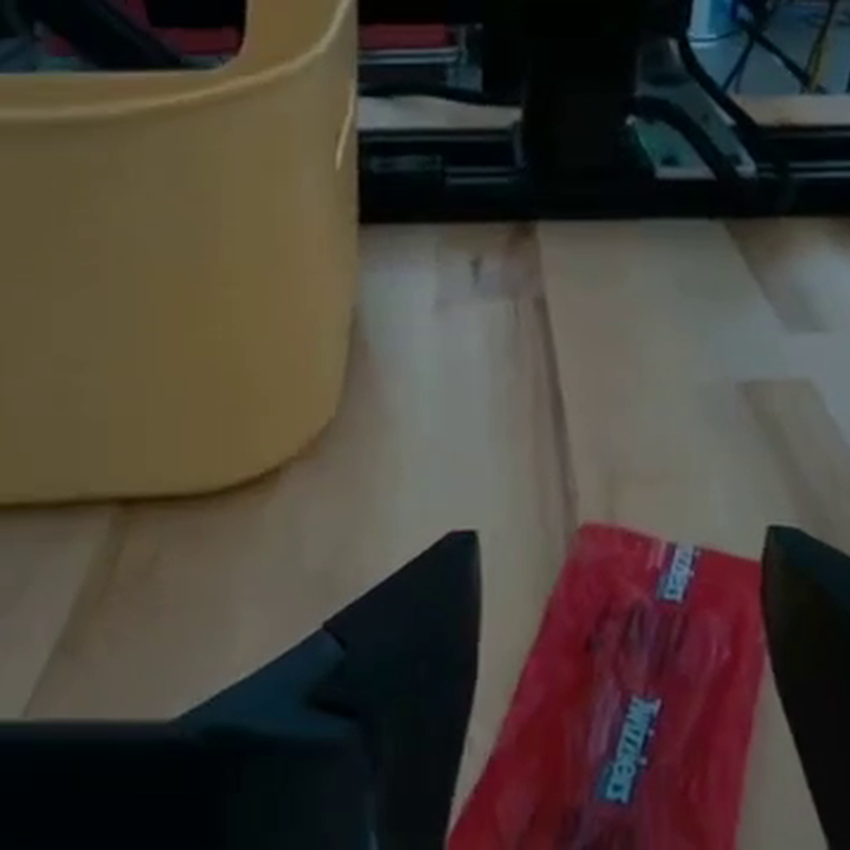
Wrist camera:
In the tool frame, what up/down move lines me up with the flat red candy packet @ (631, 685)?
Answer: down: 67 mm
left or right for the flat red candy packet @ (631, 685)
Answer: right
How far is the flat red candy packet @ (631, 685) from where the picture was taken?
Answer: 184 mm
